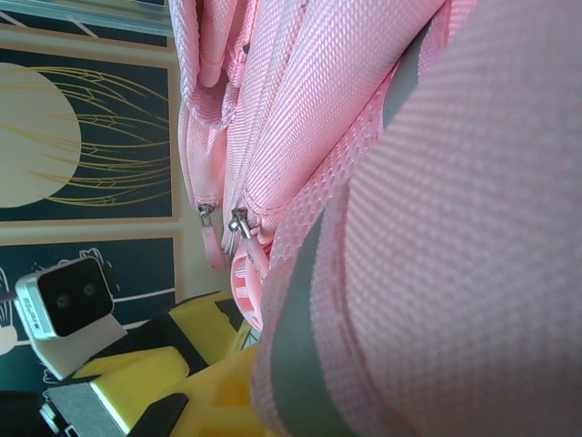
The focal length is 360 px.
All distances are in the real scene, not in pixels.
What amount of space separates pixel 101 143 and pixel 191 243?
0.852 ft

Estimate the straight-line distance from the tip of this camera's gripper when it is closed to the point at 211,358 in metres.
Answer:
0.158

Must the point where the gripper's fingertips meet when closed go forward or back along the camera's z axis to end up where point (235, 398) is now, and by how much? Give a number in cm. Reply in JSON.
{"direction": "back", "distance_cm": 2.2}

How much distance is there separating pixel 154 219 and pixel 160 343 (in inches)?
20.48

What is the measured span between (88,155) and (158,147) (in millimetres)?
129

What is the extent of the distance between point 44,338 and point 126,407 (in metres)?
0.098

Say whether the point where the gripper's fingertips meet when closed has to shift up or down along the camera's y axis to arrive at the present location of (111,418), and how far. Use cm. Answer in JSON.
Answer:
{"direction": "down", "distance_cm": 5.2}

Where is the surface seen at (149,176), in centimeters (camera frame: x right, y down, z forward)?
(-28.5, -9.3, 72.3)

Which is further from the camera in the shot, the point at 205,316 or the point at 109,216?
the point at 109,216

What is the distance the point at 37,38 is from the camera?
0.649m

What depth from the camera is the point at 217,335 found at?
0.227 m

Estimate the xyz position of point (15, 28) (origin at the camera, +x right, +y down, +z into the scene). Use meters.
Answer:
(-0.491, -0.346, 0.638)

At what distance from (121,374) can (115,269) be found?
600 millimetres

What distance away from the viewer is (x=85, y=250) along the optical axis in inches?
26.65

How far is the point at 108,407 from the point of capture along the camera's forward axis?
0.156m

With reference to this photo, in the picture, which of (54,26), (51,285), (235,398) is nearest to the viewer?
(235,398)

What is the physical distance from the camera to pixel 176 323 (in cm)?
24.2

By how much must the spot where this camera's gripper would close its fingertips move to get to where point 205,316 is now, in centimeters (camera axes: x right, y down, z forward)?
(-5.6, 2.6, 13.6)

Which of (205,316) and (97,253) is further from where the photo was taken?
(97,253)

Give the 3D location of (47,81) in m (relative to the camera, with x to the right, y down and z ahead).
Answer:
(-0.448, -0.260, 0.656)

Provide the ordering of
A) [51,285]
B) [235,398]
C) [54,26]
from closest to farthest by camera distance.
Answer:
1. [235,398]
2. [51,285]
3. [54,26]

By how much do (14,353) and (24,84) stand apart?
48.1 cm

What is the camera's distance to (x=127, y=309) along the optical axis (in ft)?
2.309

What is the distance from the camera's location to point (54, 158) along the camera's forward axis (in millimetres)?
659

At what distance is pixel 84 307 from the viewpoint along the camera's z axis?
227mm

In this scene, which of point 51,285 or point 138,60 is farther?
point 138,60

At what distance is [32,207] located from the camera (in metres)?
0.646
